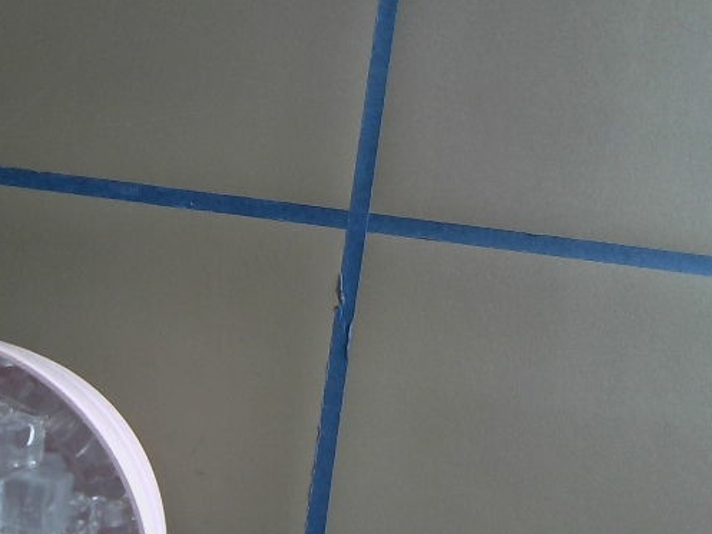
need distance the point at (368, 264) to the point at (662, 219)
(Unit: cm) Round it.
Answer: 15
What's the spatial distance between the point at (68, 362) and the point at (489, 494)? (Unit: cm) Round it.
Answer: 23
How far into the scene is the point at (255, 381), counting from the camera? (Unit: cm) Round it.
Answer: 34
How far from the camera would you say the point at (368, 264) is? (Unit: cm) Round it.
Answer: 34
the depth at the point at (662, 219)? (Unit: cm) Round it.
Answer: 34
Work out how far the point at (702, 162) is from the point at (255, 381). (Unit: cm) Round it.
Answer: 26
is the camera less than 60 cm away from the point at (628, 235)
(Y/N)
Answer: Y
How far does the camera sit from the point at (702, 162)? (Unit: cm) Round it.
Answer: 34
